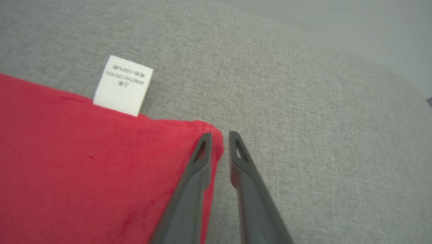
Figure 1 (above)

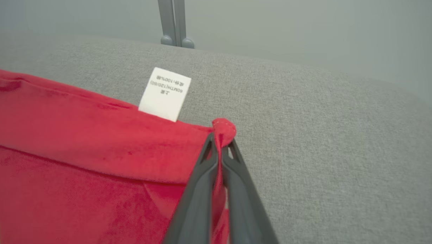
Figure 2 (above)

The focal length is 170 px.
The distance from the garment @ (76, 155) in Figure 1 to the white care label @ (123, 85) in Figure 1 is 47 mm.
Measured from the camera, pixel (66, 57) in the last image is 226 mm away.
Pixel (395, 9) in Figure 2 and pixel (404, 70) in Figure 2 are 209 mm apart.
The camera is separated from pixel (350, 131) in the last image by 188 mm.
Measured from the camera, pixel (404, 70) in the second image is 514 mm away.
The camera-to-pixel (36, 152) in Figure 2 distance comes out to 128 mm.
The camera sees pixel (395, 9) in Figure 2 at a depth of 409 mm.
